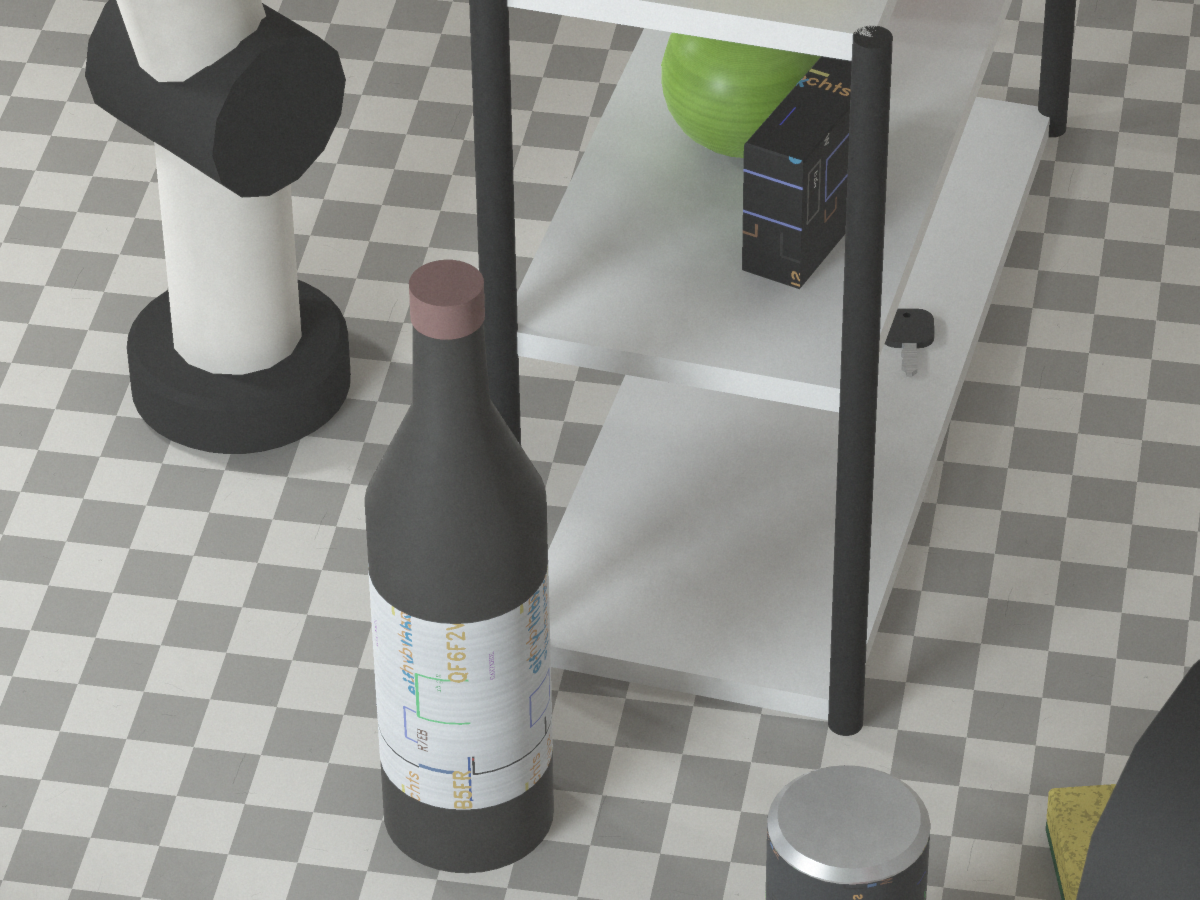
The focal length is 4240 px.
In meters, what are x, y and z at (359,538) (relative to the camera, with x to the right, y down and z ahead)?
(-0.115, 0.042, 2.027)

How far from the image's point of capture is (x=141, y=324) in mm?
2096

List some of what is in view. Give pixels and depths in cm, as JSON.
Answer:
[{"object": "key", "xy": [911, 335], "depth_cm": 211.2}, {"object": "bottle", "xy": [459, 603], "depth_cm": 175.5}]

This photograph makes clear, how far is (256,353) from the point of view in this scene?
2060 millimetres

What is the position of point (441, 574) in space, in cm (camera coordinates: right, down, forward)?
(-6.5, 5.1, 174.4)

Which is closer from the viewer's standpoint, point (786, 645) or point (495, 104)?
point (495, 104)

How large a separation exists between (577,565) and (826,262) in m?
0.215

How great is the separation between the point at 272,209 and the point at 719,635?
296mm

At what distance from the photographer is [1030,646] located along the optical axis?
1.966 m

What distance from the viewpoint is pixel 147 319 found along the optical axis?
2.098 m

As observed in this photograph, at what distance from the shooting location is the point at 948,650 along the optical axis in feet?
6.445

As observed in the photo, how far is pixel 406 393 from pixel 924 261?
27.6 cm

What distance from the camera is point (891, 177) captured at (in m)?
1.913

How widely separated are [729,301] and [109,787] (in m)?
0.355

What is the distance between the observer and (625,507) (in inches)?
79.61

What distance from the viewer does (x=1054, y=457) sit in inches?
81.36

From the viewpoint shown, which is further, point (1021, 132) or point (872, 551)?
point (1021, 132)

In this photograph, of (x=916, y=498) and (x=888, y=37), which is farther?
(x=916, y=498)
